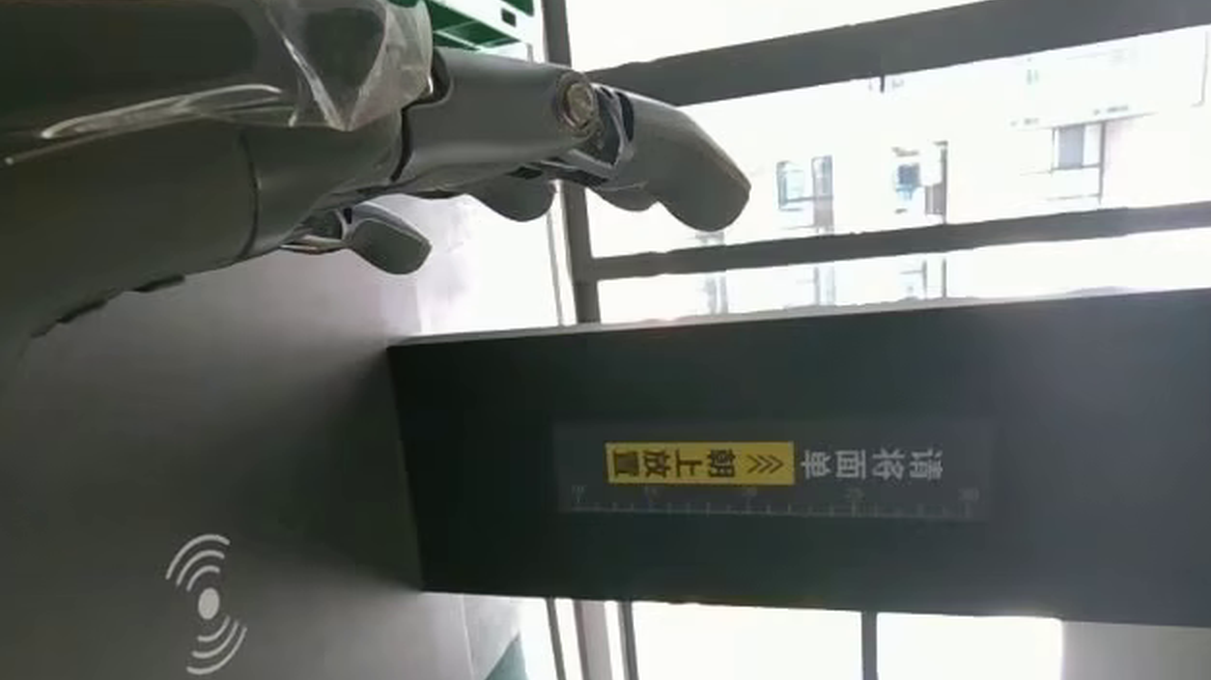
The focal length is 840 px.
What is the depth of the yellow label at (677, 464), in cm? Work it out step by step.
Actual size ≈ 8.7 cm
Opposite edges: (607, 464), (792, 464)
Size in the image = 792 - 607 = 185 px
Depth = focal length × actual size / size in the image = 840 × 8.7 / 185 = 39.5 cm
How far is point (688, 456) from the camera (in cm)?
39.9
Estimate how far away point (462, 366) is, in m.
0.433
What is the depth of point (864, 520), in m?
0.381
